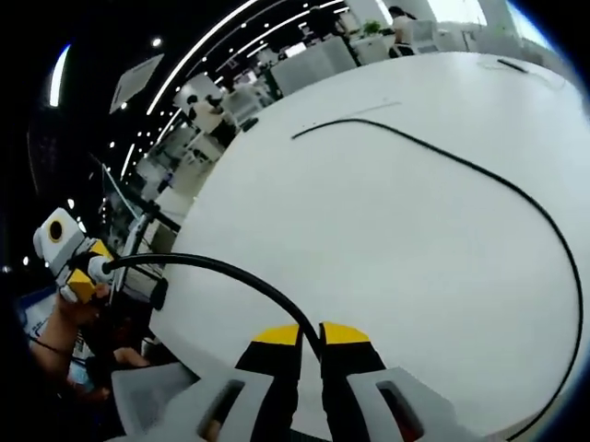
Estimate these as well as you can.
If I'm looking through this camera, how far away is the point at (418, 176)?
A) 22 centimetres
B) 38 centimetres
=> A)
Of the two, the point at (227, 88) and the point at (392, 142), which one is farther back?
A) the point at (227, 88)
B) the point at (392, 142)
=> A)
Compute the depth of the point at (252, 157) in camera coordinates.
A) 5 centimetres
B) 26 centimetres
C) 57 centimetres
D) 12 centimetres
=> C)
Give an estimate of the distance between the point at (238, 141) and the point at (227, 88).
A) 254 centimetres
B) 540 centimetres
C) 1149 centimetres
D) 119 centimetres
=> A)
